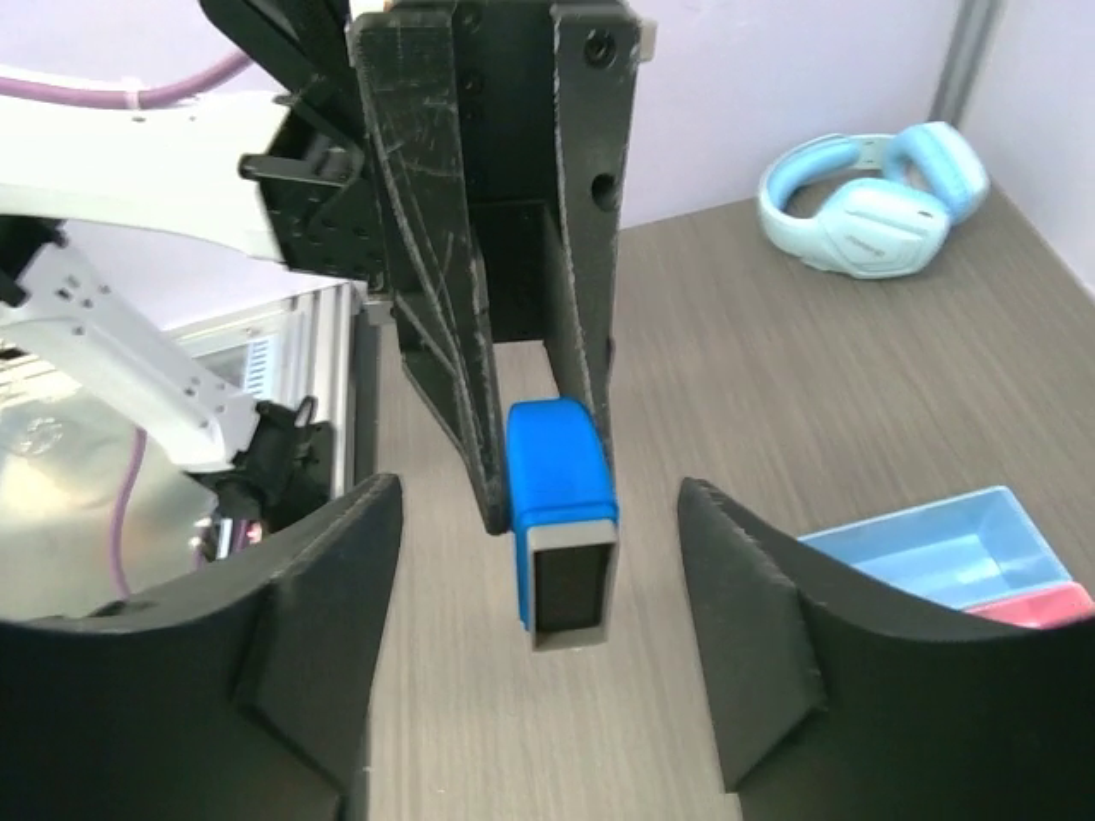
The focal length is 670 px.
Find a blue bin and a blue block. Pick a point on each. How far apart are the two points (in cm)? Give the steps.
Blue bin: at (967, 551), depth ≈ 51.0 cm
Blue block: at (560, 478), depth ≈ 13.9 cm
Difference across the image ≈ 33.3 cm
Depth difference = 51.0 - 13.9 = 37.1 cm
Total distance = √(difference across the image² + depth difference²) = √(33.3² + 37.1²) = 49.9 cm
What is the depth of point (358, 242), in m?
0.290
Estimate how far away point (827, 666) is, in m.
0.070
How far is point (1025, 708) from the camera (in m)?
0.046
